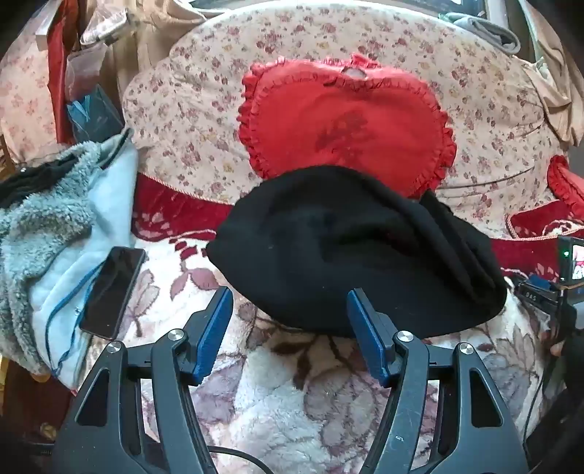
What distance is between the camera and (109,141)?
0.41 m

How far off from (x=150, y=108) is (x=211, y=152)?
0.31 m

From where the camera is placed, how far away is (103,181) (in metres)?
0.33

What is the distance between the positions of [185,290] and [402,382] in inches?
10.63

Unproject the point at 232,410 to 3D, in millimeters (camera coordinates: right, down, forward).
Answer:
(-53, 159, 160)

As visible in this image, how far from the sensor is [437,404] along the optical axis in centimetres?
14.1

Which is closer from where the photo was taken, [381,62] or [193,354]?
[193,354]

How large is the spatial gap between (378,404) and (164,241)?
38.6 cm

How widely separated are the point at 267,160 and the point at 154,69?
0.59 meters

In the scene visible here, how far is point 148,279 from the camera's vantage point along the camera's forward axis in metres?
0.28

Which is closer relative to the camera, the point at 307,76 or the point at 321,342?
the point at 321,342

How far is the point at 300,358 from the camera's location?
0.646ft

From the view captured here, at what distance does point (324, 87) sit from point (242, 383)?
428mm

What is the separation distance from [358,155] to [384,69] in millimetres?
179

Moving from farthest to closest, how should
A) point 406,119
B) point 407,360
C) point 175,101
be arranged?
point 175,101
point 406,119
point 407,360

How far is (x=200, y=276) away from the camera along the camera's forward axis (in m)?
0.28

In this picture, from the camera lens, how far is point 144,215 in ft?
1.25

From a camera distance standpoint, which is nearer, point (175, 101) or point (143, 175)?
point (143, 175)

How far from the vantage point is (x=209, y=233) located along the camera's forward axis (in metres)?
0.35

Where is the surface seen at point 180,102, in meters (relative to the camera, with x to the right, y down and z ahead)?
(-0.308, -0.387, 0.498)

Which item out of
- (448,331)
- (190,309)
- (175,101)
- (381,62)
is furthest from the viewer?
(175,101)

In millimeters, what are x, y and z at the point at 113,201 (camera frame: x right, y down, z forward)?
(-328, -70, 321)

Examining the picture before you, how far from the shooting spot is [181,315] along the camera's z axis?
235 millimetres
